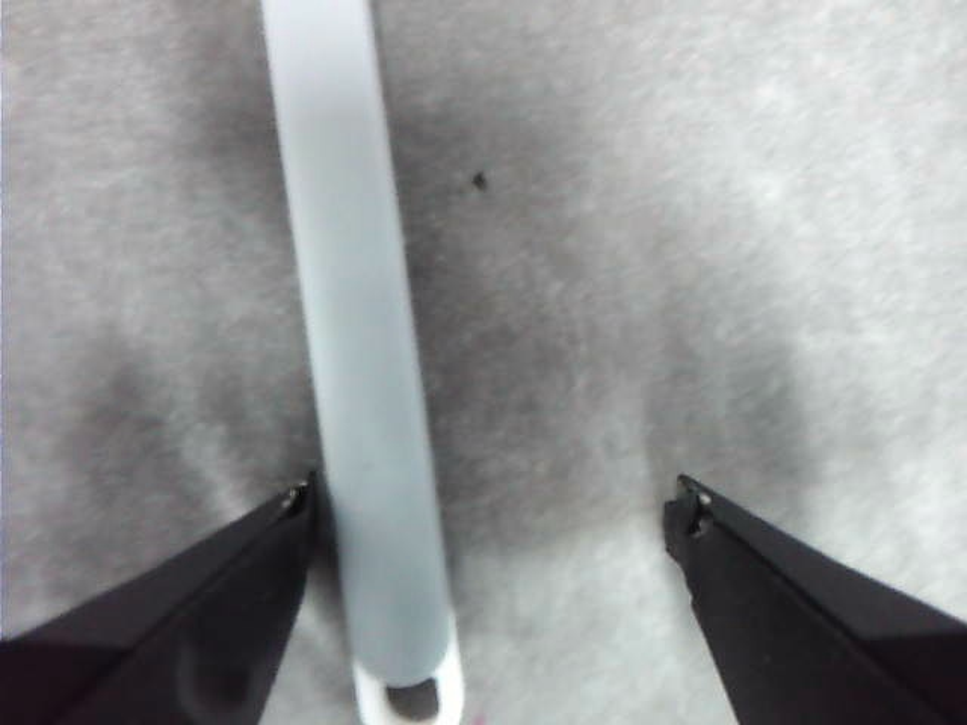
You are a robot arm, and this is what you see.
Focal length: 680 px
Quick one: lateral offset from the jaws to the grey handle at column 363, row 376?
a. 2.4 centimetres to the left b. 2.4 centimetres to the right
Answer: a
